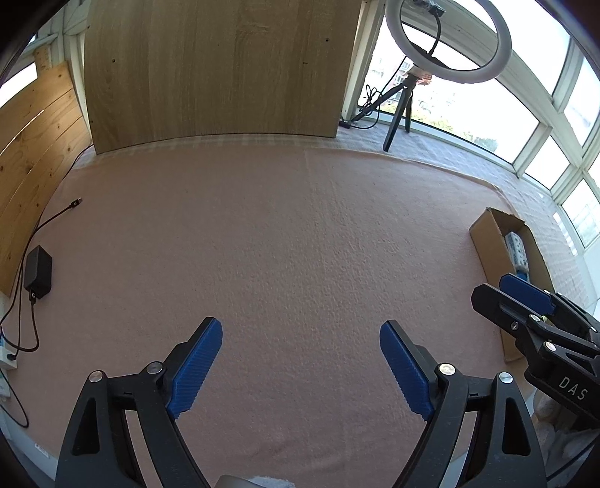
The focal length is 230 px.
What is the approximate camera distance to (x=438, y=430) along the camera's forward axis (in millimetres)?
42

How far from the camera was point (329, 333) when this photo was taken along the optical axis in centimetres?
22.5

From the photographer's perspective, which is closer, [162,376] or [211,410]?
[162,376]

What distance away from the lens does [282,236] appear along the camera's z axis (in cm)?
27.9

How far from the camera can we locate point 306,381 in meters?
0.20

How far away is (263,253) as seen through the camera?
0.26 m

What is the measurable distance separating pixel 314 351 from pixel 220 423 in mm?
118

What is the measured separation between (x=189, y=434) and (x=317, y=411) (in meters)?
0.12

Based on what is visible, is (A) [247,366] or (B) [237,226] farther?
(B) [237,226]

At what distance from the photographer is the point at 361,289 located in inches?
10.09

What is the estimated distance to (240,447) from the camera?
0.498 ft

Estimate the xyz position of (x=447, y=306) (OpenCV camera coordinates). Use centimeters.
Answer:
(19.4, 6.6, 26.0)

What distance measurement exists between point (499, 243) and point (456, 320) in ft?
0.50

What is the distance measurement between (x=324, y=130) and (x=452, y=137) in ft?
1.69

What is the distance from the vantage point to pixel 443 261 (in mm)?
298

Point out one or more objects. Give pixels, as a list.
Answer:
- black power adapter (38, 270)
- pine boards (33, 149)

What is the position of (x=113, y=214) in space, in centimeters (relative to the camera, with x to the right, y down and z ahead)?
(-28.3, -6.3, 25.9)

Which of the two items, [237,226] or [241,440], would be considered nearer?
[241,440]
